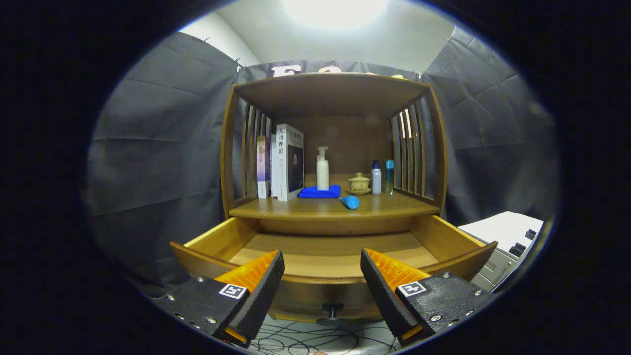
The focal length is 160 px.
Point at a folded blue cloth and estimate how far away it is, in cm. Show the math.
Location: (320, 192)
Edge pixels: (301, 191), (340, 191)
Size in pixels = 340 - 301 = 39 px
Actual size ≈ 13.1 cm
Distance from the camera = focal length × actual size / size in pixels = 160 × 13.1 / 39 = 53.7 cm
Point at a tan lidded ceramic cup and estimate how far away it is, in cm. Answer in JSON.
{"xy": [359, 183], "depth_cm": 54.1}
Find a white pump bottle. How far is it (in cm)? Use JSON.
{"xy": [323, 170], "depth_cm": 57.0}
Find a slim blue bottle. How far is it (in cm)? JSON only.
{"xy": [389, 176], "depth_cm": 56.7}
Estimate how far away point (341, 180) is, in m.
0.680
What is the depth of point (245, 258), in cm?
31.4
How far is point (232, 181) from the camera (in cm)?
36.9
